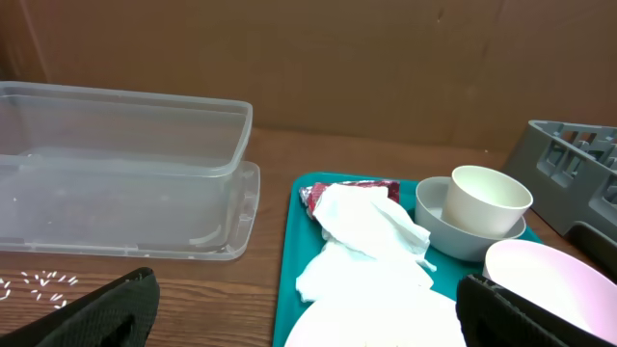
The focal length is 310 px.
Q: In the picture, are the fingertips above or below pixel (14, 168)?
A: below
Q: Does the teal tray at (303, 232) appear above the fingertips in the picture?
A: yes
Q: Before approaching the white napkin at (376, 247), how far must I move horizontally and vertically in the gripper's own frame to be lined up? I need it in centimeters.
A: right by 6.8 centimeters / down by 13.4 centimeters
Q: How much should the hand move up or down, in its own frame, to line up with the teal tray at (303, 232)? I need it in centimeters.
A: down by 14.6 centimeters
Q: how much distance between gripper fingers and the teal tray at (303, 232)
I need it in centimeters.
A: 26.6 centimeters
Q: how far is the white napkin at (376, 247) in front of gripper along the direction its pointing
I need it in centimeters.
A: 18.3 centimeters
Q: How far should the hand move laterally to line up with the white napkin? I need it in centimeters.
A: right by 6.8 centimeters
